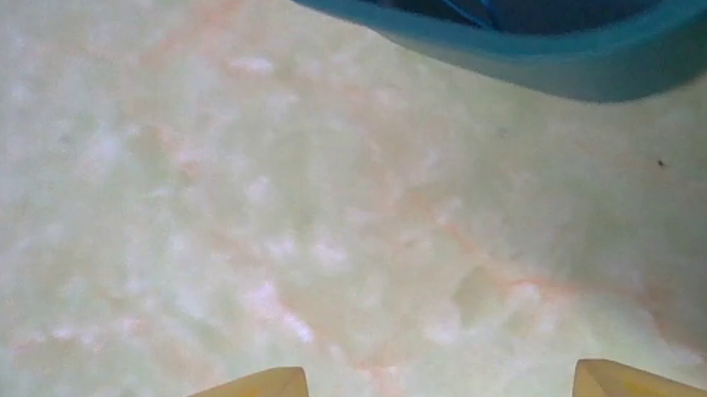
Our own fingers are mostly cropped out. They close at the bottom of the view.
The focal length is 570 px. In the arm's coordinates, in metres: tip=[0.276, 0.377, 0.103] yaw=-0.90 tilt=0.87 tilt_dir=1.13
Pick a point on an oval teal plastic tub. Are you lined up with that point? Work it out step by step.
Oval teal plastic tub: at (604, 31)
Spot straight below the gripper: (578, 374)
Offset right in the picture ≈ 0.030 m
Offset up in the picture ≈ 0.069 m
Picture right, in the arm's axes = (cos(yaw), sin(yaw)) = (cos(-0.90), sin(-0.90)) = (0.622, -0.783)
Picture up, in the arm's axes = (-sin(yaw), cos(yaw)) = (0.783, 0.622)
Move = offset right × picture right + offset up × picture up = 0.030 × (0.622, -0.783) + 0.069 × (0.783, 0.622) = (0.073, 0.019) m
Target = tip + move = (0.276, 0.377) + (0.073, 0.019) = (0.349, 0.396) m
Length of the move = √(0.073² + 0.019²) = 0.075 m
Lined up (within 0.02 m)? 0.075 ≥ 0.02, so no
